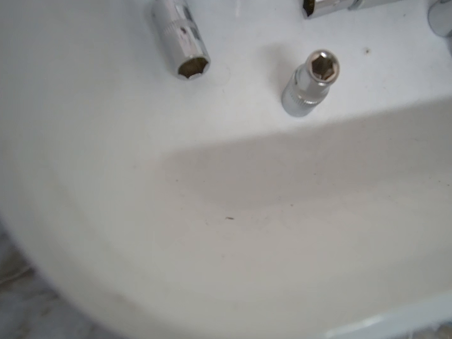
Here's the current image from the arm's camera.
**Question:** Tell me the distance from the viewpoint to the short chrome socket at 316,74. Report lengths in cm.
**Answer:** I'd estimate 7.8 cm.

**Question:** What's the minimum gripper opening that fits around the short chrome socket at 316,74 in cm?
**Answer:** Around 1.5 cm, I'd say.

